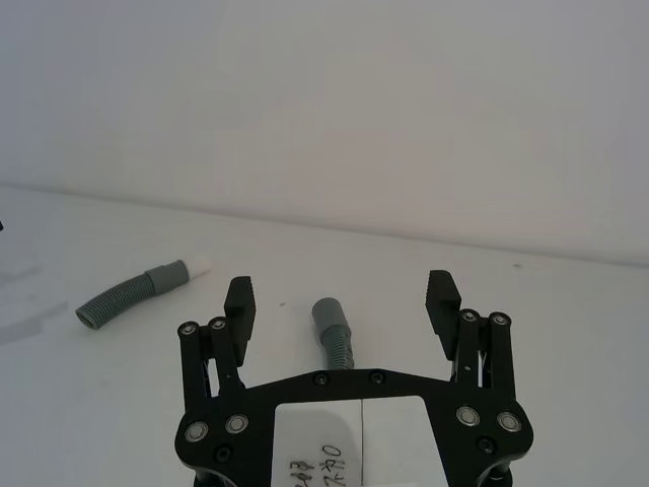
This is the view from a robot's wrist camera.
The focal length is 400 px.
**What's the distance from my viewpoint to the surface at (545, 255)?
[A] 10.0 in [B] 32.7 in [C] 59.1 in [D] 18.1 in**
D

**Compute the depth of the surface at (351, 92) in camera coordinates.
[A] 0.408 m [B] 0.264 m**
A

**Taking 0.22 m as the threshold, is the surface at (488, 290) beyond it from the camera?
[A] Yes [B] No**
A

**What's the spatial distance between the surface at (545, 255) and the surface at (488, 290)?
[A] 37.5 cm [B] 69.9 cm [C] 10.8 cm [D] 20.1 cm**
C

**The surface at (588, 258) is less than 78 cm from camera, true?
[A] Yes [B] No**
A

